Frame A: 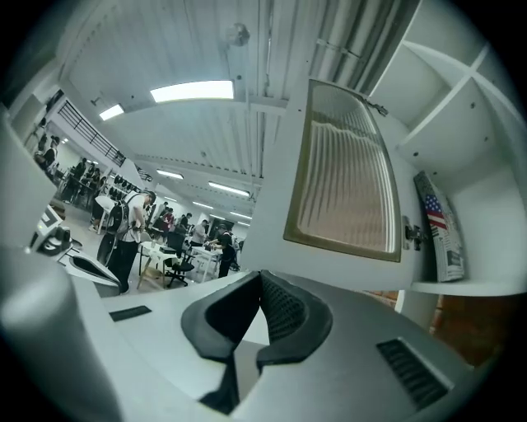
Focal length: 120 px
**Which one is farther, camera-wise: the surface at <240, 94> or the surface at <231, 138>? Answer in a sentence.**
Between the surface at <240, 94> and the surface at <231, 138>, the more distant from the lens is the surface at <231, 138>.

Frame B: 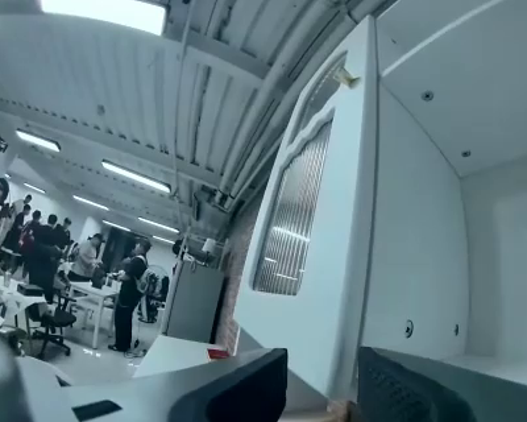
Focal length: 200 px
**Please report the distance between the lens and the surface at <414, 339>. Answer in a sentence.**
The surface at <414, 339> appears at a camera distance of 0.1 metres.

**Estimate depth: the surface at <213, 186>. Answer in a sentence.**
The surface at <213, 186> sits 3.1 metres from the camera.

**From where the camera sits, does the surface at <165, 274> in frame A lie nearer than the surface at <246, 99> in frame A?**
nope

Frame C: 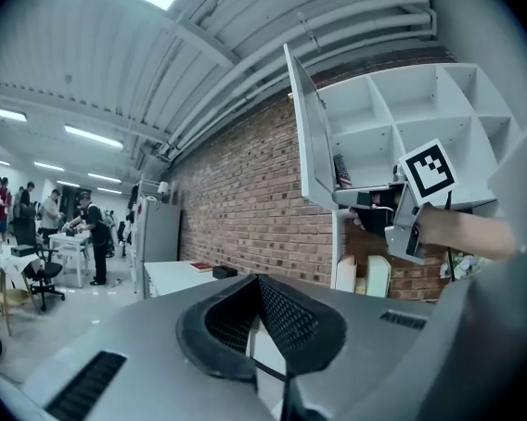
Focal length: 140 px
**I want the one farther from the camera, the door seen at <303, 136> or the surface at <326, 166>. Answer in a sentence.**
When the door seen at <303, 136> and the surface at <326, 166> are compared by camera distance, the farther is the surface at <326, 166>.

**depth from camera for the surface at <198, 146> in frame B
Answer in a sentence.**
The surface at <198, 146> in frame B appears at a camera distance of 2.7 metres.

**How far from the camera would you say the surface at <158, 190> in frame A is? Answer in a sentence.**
The estimated depth of the surface at <158, 190> in frame A from the camera is 3.8 metres.

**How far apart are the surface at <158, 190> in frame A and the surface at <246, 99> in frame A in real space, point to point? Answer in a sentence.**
The surface at <246, 99> in frame A lies at a distance from the surface at <158, 190> in frame A of about 4.5 metres.

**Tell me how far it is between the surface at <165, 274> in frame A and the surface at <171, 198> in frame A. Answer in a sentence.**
In the real scene, the surface at <165, 274> in frame A and the surface at <171, 198> in frame A are separated by 3.1 metres, point to point.

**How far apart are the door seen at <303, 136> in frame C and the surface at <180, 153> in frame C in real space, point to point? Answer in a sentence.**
The straight-line distance between the door seen at <303, 136> in frame C and the surface at <180, 153> in frame C is 3.1 metres.

